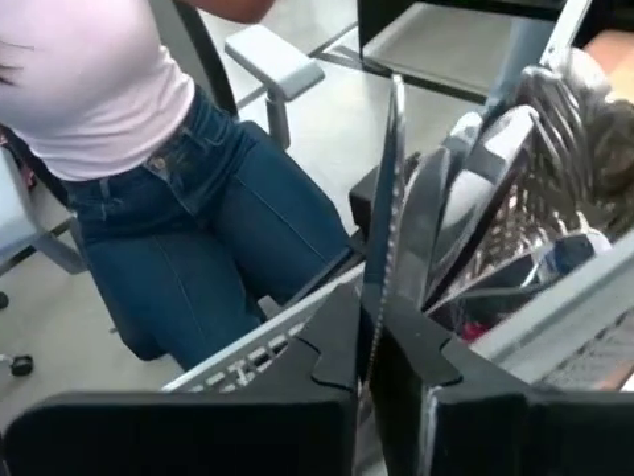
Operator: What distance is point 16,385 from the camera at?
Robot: Its depth is about 144.9 cm.
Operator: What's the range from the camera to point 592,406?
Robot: Somewhere near 3.4 cm.
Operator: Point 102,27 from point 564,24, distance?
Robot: It comes to 57.3 cm.
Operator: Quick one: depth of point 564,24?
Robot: The depth is 50.7 cm.
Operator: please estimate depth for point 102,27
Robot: It's 54.2 cm away.
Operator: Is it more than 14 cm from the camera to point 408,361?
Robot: no
